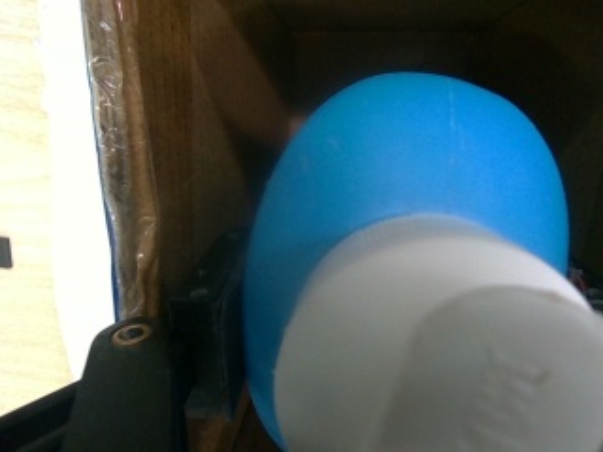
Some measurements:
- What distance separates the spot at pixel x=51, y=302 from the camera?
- ~286 millimetres
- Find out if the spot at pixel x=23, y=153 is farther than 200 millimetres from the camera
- Yes
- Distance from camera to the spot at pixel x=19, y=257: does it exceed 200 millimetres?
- Yes
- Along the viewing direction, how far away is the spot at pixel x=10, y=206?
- ~273 millimetres
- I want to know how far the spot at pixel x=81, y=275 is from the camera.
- ~267 millimetres
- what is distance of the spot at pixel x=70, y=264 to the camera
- ~267 millimetres
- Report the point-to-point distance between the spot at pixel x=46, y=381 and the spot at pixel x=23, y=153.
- ~159 millimetres
